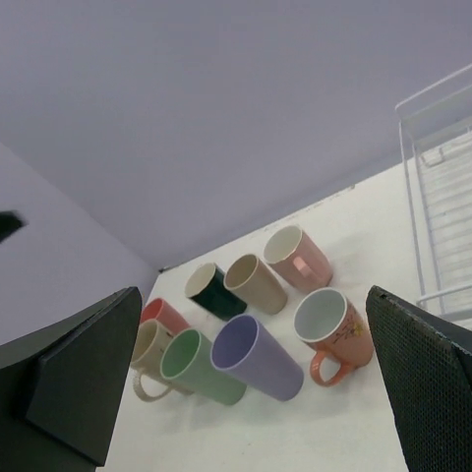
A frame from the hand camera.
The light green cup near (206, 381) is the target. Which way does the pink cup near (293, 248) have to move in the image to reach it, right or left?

left

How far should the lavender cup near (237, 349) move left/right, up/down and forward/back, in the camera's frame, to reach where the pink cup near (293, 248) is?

0.093 m to the right; 0.149 m up; 0.096 m forward

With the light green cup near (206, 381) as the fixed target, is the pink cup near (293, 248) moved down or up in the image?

down

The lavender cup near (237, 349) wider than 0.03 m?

yes

